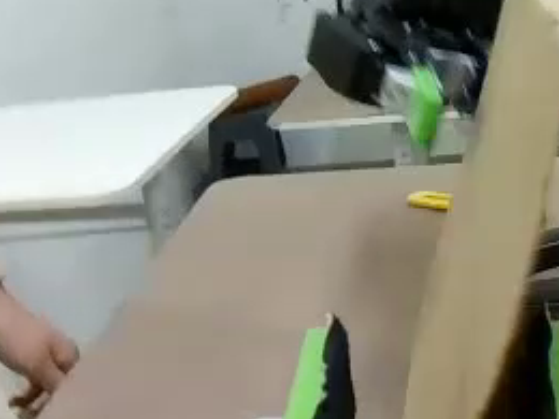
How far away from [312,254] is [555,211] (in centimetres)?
22.7

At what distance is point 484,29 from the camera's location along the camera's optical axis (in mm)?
400

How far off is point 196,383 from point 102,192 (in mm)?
466

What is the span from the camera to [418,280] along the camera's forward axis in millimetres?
600

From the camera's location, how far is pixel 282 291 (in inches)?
24.43

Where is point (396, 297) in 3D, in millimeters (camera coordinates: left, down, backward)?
(-87, 67, -582)

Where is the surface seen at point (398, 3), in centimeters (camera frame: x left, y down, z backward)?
(-6.2, -10.8, -39.6)

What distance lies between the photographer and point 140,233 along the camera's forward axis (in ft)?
4.092

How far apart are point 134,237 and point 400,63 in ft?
3.105

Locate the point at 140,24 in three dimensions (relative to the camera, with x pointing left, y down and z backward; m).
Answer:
(0.537, -0.689, -2.880)

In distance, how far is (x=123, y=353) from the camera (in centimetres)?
55.6

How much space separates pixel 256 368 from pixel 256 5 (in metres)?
2.841

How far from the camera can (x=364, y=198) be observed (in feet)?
2.555

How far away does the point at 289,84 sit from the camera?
312.6 centimetres

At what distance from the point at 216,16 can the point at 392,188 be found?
258.3 centimetres

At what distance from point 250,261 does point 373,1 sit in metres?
0.319

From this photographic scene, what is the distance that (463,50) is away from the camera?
380 mm

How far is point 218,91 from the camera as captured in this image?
137.7 cm
